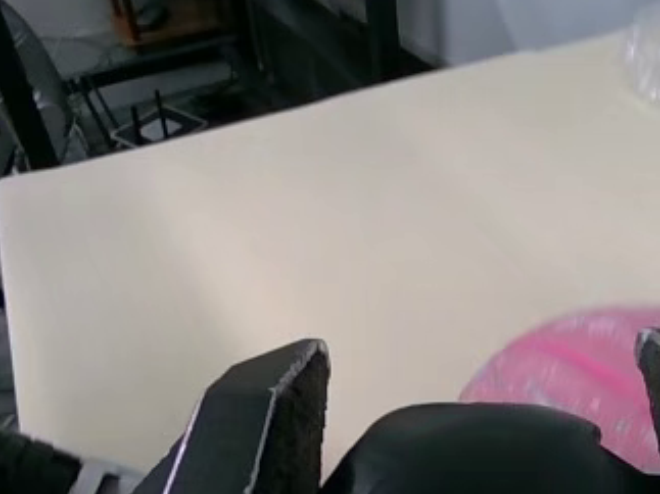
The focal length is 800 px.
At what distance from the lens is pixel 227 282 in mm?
633

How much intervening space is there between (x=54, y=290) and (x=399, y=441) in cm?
61.5

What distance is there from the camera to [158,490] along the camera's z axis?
2.56 inches

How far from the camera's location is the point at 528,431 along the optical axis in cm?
7.9

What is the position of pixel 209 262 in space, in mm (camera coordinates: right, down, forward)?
(-99, 14, 660)

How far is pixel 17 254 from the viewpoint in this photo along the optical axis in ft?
2.299

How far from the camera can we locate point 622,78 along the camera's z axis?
2.856 ft

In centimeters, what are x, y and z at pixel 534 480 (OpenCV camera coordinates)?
(1.9, 2.2, 7.2)

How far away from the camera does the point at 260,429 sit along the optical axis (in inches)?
2.74

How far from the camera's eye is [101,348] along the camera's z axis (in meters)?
0.583

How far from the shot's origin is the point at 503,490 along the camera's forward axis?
0.071 m

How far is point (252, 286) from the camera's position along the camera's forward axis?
62.4 centimetres

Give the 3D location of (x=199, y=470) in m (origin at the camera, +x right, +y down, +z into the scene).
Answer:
(-0.011, 0.019, 0.066)
